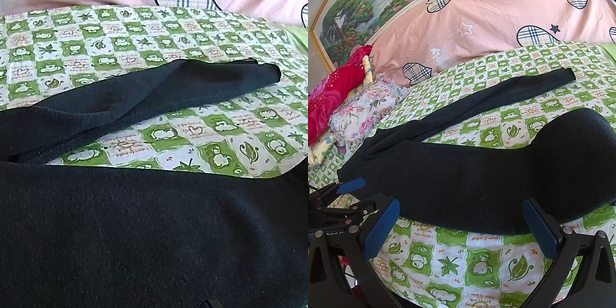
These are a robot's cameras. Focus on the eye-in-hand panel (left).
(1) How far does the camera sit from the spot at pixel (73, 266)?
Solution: approximately 15.7 centimetres
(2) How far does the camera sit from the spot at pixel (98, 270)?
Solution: approximately 15.9 centimetres
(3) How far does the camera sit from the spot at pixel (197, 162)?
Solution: approximately 27.3 centimetres
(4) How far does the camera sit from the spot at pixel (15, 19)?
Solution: approximately 45.7 centimetres
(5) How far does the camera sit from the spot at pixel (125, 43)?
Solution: approximately 47.0 centimetres
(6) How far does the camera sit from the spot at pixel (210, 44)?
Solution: approximately 53.0 centimetres
